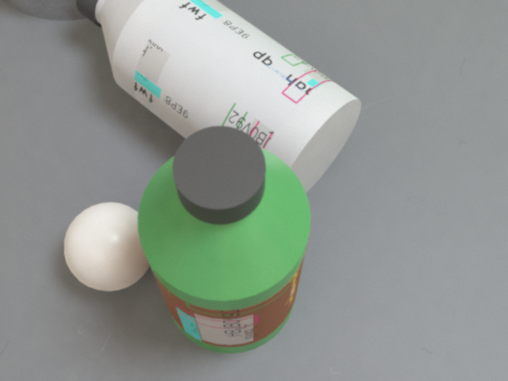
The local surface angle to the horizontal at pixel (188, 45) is 16°.
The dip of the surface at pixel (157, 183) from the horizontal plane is 54°.
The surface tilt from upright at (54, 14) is 2°.
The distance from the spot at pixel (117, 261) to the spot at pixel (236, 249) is 10 centimeters.
